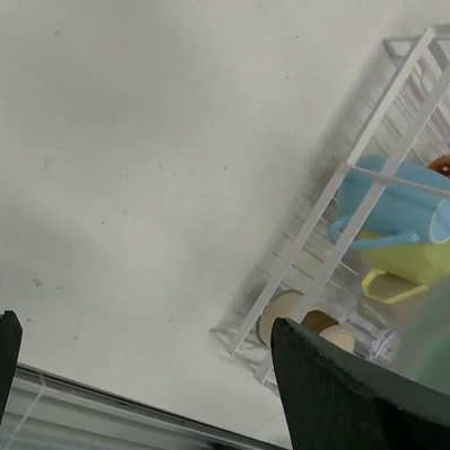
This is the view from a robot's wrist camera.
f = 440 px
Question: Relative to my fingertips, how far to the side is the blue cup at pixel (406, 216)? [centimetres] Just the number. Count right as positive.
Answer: 24

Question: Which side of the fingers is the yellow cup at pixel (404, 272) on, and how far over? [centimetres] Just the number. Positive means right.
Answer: 28

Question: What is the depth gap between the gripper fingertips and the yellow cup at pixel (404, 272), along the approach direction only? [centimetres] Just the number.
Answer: 24

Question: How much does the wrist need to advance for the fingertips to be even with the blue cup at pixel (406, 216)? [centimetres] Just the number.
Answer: 24

